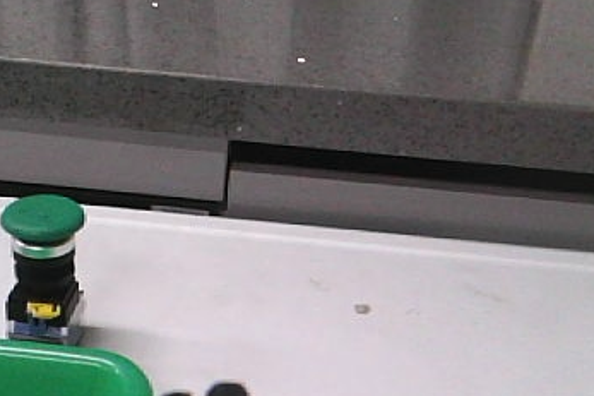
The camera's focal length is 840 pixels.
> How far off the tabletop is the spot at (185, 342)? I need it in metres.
0.000 m
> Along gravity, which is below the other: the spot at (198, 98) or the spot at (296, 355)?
the spot at (296, 355)
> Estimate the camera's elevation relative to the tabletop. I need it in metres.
0.262 m
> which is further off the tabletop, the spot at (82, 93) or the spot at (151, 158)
the spot at (82, 93)
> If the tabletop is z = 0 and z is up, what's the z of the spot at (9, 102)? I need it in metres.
0.070 m
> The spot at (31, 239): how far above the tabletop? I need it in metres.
0.072 m
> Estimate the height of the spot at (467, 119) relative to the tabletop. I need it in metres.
0.085 m
